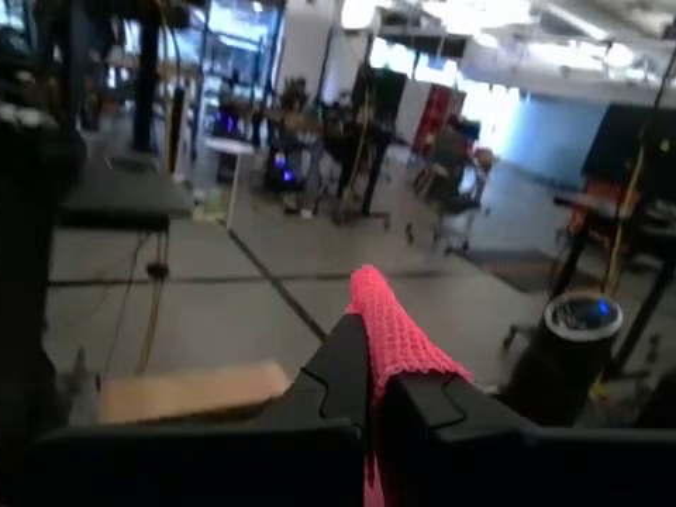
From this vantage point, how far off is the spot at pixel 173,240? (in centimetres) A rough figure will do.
About 323 cm
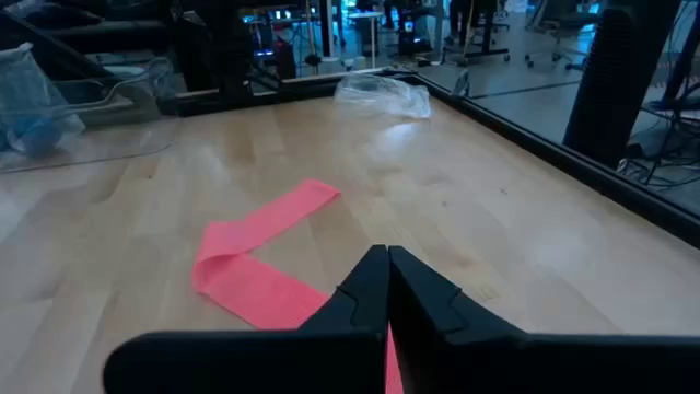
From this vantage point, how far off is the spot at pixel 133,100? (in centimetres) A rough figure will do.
About 62 cm
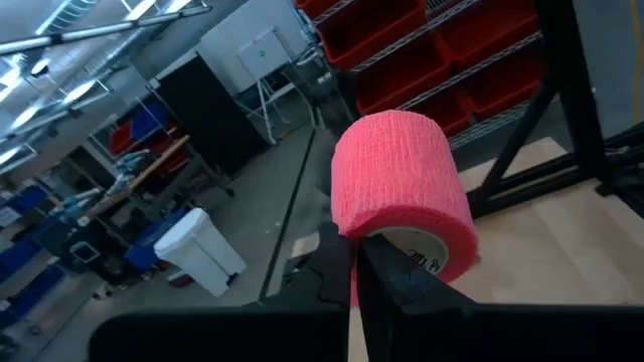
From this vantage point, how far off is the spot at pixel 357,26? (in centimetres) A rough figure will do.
About 182 cm
